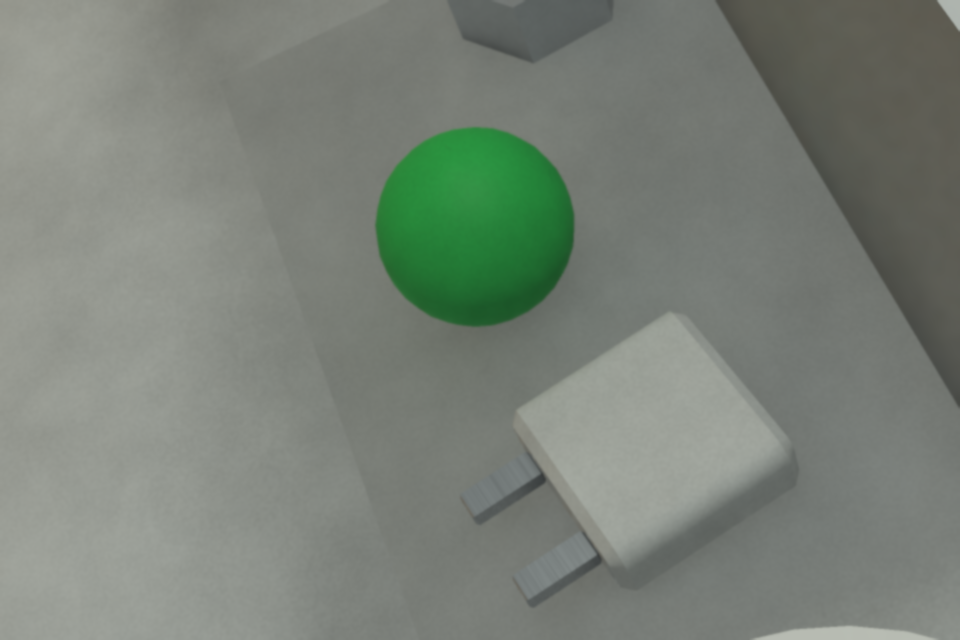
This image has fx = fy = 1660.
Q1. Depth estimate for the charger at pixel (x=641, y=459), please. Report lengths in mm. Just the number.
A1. 319

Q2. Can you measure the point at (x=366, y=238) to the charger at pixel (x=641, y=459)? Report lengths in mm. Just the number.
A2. 103

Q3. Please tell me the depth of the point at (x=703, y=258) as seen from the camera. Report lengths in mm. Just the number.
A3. 362

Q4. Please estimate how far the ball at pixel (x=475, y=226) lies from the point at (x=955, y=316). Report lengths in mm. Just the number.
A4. 96

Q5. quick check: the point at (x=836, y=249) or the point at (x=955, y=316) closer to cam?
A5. point at (x=955, y=316)

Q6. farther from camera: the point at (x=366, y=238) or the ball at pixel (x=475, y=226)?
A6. point at (x=366, y=238)

